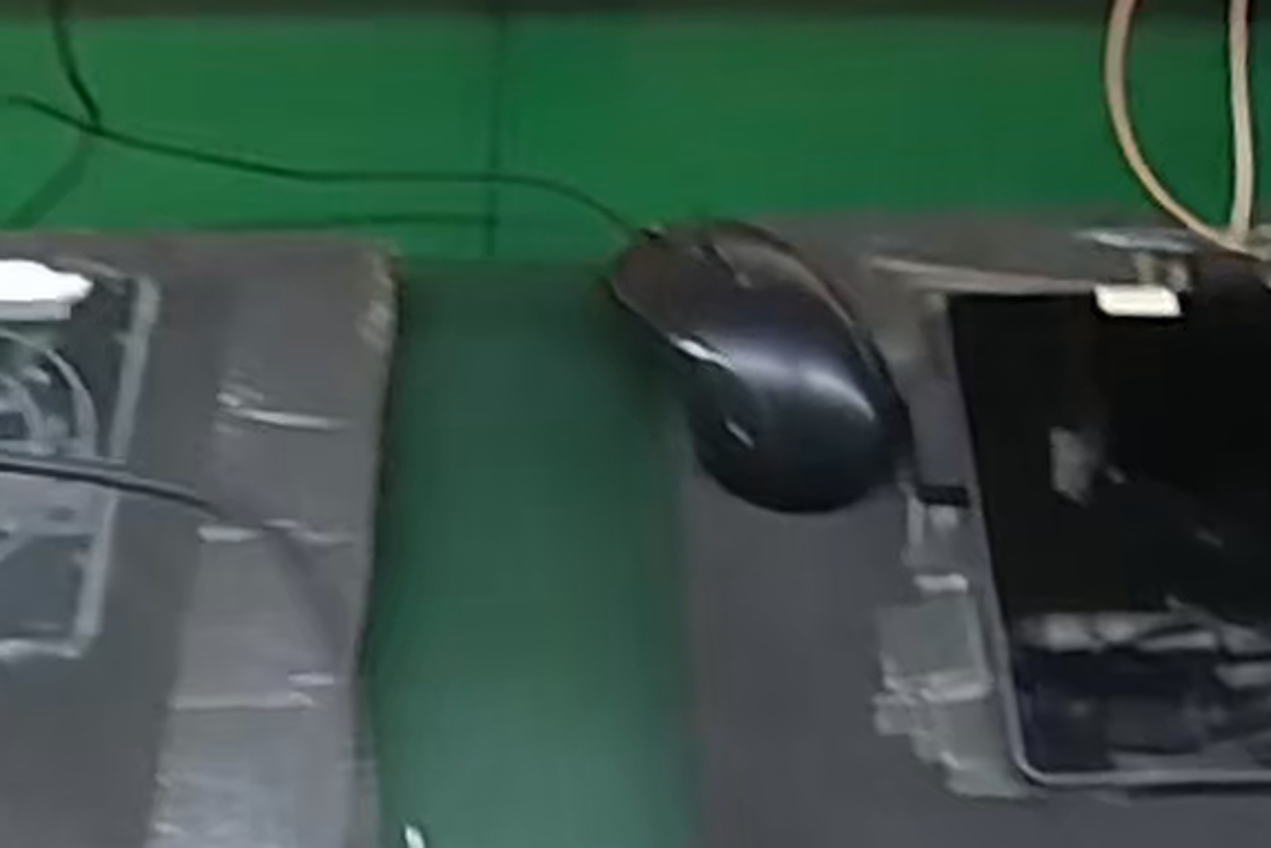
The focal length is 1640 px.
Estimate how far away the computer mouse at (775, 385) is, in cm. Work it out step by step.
Endpoints: (692, 221), (840, 510)
True size ≈ 10.3 cm
Size in pixels = √((840 − 692)² + (510 − 221)²) = 325 px
Distance from the camera = focal length × true size / size in pixels = 1640 × 10.3 / 325 = 52.0 cm
